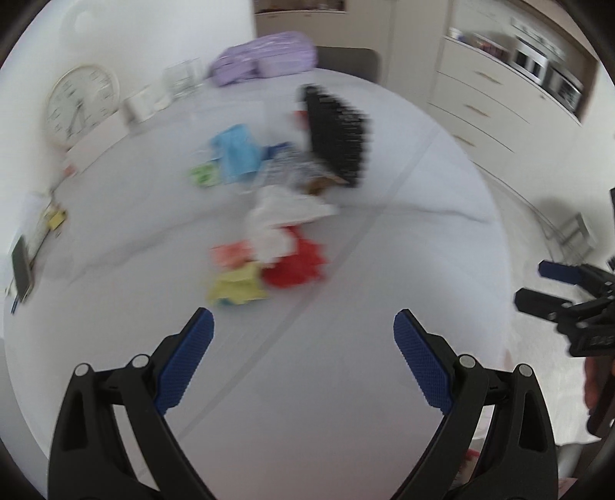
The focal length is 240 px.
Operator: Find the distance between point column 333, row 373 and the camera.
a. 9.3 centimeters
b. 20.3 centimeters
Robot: b
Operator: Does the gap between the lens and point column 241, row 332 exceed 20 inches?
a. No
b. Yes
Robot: a
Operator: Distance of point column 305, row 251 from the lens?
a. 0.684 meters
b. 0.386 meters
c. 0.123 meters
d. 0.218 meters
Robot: d
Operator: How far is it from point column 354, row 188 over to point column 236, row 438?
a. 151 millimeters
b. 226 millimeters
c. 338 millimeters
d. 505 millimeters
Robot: c
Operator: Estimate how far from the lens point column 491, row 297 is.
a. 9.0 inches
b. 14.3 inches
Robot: a
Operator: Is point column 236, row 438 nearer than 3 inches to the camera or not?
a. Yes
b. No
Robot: b
